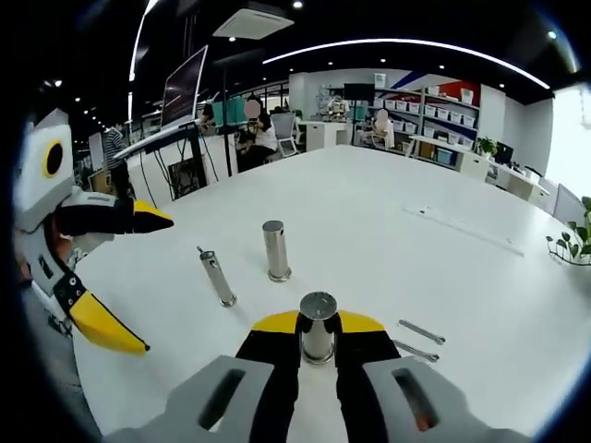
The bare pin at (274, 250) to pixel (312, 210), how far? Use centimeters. It comes to 16.7 centimeters.
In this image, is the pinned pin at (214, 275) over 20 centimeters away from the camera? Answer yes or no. No.
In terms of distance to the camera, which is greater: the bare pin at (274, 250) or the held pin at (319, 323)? I'd go with the bare pin.
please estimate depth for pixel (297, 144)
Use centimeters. 335.5 centimeters.
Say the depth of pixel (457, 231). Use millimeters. 277 millimeters or so.
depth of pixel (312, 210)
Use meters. About 0.336 meters from the camera.
